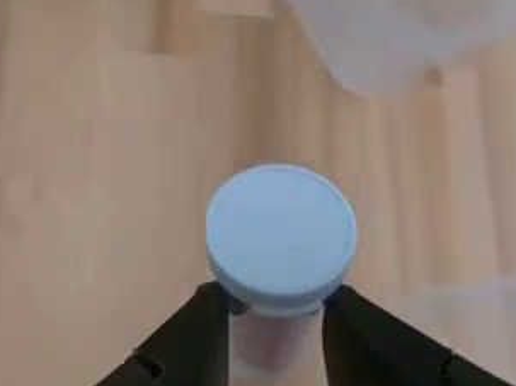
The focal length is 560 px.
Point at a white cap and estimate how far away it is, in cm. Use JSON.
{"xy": [280, 215], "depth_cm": 9.3}
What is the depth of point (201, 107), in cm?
28.0
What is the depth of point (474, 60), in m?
0.314
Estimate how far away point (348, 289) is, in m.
0.101
